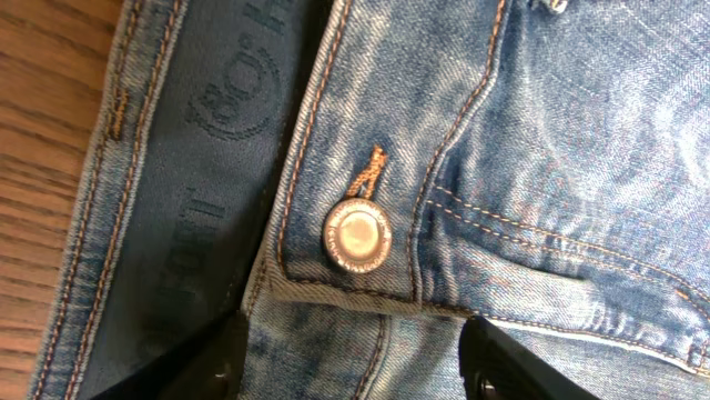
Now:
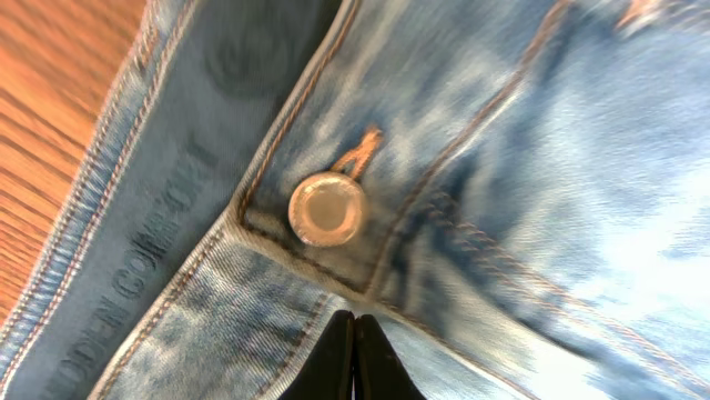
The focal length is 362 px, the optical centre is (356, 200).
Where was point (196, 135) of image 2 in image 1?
moved
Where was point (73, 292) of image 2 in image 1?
out of view
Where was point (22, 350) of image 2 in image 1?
out of view
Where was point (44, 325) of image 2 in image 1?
out of view
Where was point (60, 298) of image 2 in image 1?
out of view
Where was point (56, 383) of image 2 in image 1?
out of view
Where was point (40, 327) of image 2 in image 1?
out of view
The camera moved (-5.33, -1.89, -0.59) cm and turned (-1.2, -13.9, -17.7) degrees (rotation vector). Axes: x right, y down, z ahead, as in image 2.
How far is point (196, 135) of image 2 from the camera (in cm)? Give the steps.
Same point in image 1: it moved, so can't triangulate
Estimated depth ≈ 9.3 cm
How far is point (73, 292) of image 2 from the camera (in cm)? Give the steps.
Same point in image 1: out of view, so can't triangulate
Estimated depth ≈ 10.7 cm
